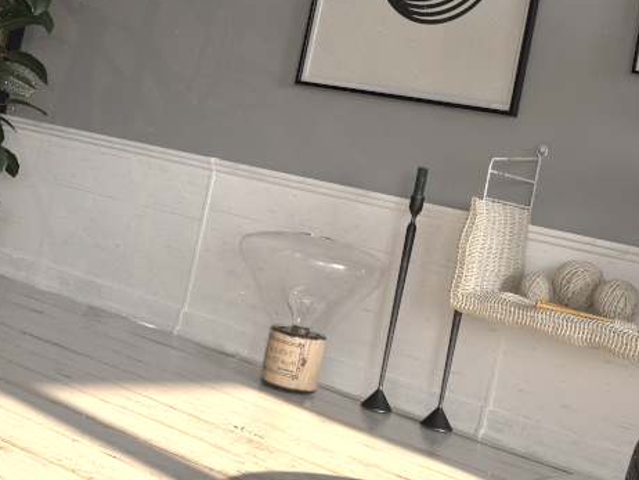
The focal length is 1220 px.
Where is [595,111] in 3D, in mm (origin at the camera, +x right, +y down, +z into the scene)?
(756, -351, 3343)

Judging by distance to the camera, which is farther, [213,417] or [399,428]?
[399,428]

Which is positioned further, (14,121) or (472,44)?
(14,121)

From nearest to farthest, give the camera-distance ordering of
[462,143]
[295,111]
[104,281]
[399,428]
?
[399,428] → [462,143] → [295,111] → [104,281]

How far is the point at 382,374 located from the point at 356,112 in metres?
0.83

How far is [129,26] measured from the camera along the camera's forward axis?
449 cm

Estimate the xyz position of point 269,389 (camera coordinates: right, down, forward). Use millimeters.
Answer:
(-141, 410, 3504)

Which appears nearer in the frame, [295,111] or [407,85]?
[407,85]

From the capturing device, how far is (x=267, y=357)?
3.53 m

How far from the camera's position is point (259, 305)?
3994mm

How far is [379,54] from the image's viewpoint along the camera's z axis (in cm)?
376

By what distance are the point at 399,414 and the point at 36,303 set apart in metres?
1.36

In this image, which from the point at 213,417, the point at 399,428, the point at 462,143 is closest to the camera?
the point at 213,417

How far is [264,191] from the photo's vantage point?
4.02 m

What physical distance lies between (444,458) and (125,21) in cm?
221

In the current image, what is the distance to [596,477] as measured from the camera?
3240 mm

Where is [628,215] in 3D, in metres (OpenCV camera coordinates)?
(0.82, -0.07, 3.27)

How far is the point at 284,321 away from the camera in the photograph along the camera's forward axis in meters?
3.49

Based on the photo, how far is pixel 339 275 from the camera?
3365mm

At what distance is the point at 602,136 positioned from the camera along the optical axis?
333cm

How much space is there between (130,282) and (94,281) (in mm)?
175

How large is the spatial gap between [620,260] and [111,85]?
6.87ft

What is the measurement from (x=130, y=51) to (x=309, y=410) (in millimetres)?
1731
